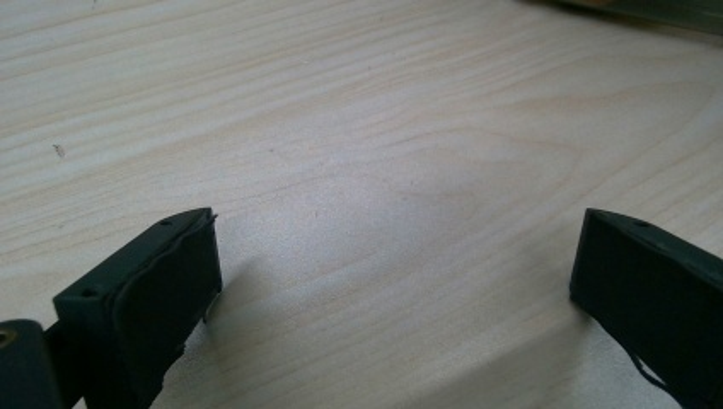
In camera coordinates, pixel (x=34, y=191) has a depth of 115 mm.
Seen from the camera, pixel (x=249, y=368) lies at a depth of 90 mm.
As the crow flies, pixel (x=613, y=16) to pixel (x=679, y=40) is 25 mm.
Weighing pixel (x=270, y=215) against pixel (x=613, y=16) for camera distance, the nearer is pixel (x=270, y=215).
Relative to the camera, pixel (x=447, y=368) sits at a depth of 89 mm.
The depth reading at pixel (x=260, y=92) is 130 mm.
